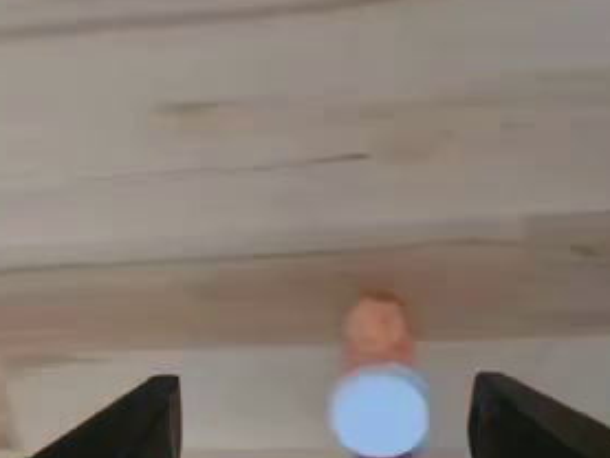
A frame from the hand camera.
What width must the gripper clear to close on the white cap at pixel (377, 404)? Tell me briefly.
Width-wise, the white cap at pixel (377, 404) comes in at 0.026 m.
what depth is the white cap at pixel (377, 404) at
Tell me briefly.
Along the camera's viewing axis, the white cap at pixel (377, 404) is 0.194 m out.
